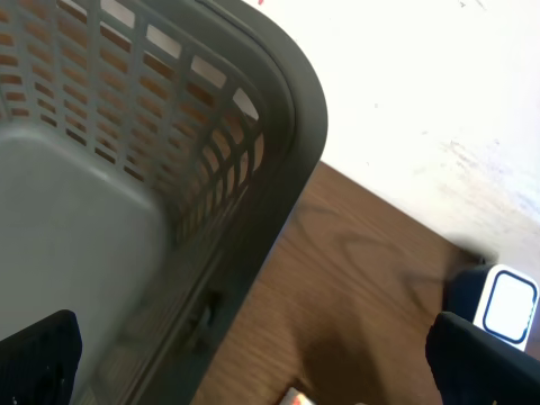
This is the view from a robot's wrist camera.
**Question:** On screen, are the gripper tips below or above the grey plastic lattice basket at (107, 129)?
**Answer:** below

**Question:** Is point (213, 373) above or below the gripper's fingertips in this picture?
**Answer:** below

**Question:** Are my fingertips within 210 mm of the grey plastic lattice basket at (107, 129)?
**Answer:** nope

